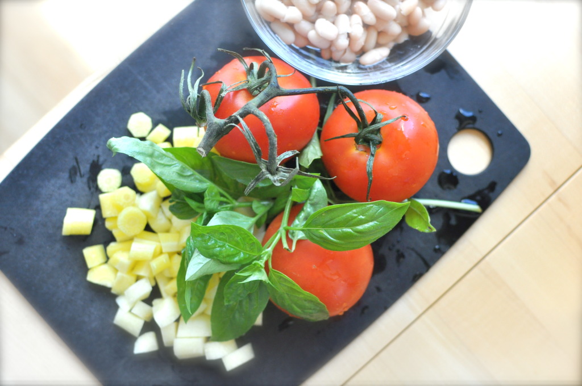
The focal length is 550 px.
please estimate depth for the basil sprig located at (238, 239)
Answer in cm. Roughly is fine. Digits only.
31
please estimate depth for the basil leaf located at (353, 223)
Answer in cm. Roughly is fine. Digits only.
31
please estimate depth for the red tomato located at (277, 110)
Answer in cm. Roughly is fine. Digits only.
32
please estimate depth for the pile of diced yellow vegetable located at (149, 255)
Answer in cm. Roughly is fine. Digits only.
38
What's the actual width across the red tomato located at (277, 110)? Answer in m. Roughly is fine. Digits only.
0.07
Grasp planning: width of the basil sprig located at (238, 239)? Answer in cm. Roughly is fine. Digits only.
11
